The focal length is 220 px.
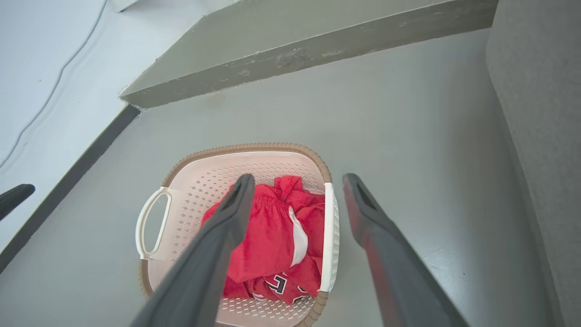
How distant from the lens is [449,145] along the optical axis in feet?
1.143

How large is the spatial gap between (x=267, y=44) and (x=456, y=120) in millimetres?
412

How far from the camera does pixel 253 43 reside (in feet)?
1.752

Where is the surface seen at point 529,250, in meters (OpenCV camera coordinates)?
(0.296, 0.113, 0.262)

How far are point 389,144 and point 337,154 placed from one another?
8.9 centimetres

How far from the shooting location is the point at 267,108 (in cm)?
53.1

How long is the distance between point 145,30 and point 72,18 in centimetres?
16.4

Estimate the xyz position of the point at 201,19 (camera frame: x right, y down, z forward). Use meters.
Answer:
(-0.286, -0.442, 0.686)

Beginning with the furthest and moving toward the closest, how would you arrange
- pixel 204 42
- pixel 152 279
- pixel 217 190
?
pixel 204 42 > pixel 217 190 > pixel 152 279

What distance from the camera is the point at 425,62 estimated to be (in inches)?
16.56

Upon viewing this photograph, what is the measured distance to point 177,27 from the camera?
0.670m

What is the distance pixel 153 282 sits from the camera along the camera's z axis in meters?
0.306

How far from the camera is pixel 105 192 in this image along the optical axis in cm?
64.4

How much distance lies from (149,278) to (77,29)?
0.643 metres

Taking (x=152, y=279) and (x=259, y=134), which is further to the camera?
(x=259, y=134)

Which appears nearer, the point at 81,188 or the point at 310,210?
the point at 310,210

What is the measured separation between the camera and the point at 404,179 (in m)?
0.355

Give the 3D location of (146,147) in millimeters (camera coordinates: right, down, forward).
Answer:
(-434, -37, 653)

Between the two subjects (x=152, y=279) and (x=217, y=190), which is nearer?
(x=152, y=279)

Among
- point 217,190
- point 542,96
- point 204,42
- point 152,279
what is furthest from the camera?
point 204,42

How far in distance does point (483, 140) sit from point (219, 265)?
41.3cm

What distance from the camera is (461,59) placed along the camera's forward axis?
0.395 meters

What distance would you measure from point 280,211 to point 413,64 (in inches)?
14.82
